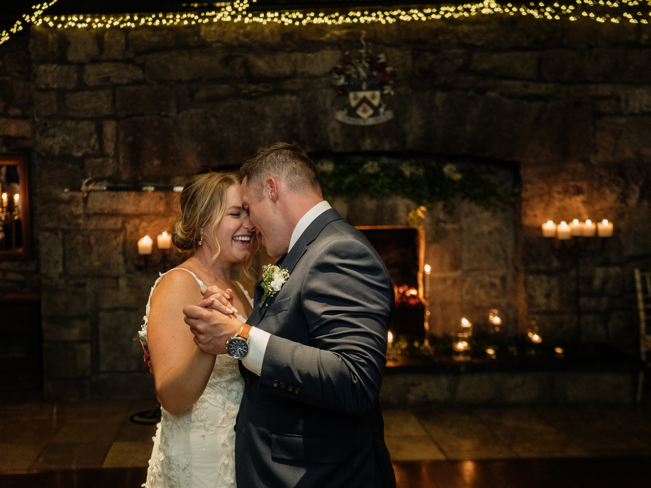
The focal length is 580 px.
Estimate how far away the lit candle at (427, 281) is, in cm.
493.4
